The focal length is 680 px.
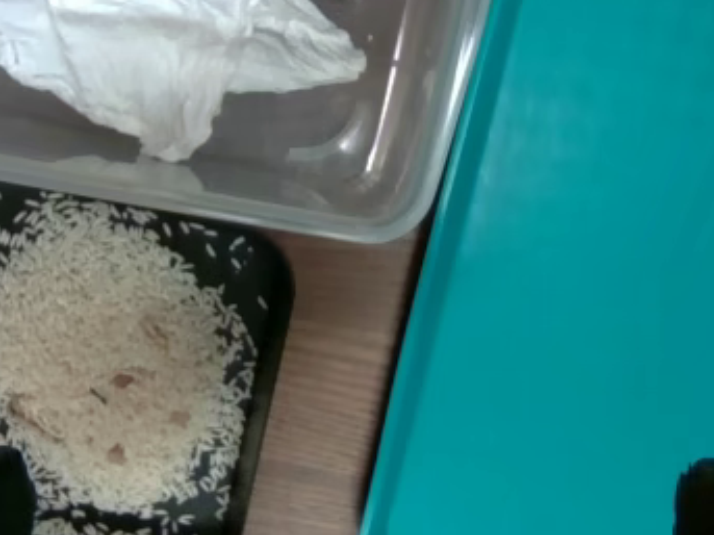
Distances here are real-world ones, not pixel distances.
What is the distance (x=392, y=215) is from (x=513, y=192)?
12.2 centimetres

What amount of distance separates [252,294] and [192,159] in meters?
0.067

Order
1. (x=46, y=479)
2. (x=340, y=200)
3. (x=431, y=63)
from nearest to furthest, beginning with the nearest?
(x=431, y=63), (x=340, y=200), (x=46, y=479)

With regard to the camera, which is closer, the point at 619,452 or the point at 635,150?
the point at 635,150

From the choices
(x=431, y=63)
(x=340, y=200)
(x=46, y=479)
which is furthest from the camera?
(x=46, y=479)

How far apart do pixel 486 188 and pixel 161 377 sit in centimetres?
17.3

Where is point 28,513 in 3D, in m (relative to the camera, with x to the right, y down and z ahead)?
(-0.046, 0.034, 0.095)

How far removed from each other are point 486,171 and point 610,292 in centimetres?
8.4

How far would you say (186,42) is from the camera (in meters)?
0.262

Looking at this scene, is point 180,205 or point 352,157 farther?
point 352,157

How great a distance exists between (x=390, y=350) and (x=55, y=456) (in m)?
0.165

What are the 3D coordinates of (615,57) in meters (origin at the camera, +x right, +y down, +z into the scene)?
(0.116, -0.095, 0.301)

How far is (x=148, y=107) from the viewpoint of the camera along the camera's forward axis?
271 mm

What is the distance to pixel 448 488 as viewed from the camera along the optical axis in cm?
33.6

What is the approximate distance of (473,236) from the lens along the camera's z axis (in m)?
0.313

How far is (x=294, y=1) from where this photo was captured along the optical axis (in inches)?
10.61

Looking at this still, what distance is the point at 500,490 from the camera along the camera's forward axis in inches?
13.29

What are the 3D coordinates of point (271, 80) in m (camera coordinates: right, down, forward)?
(-0.035, -0.078, 0.278)

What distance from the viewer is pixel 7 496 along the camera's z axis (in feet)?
0.296

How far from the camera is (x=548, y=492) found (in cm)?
33.9

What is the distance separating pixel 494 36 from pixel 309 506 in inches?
9.40

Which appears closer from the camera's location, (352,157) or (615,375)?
(352,157)

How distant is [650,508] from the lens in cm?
34.4
